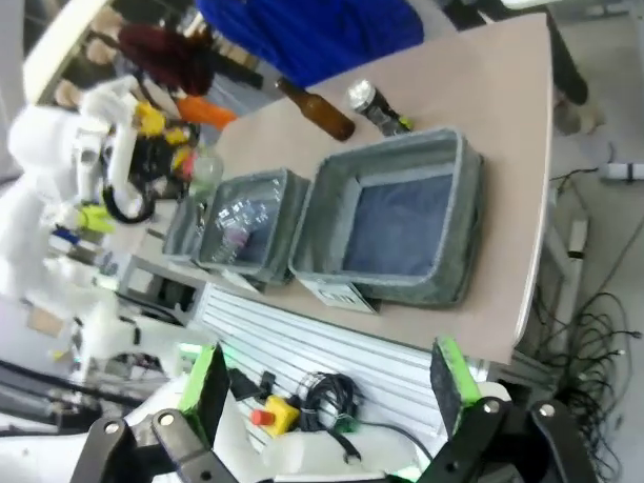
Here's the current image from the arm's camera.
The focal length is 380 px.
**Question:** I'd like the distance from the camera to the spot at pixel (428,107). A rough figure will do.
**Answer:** Roughly 64 cm.

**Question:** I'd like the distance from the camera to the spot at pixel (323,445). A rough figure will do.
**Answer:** Roughly 46 cm.

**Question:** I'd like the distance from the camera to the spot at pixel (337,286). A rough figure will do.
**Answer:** Roughly 54 cm.

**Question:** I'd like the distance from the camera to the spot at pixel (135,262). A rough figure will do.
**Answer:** Roughly 234 cm.

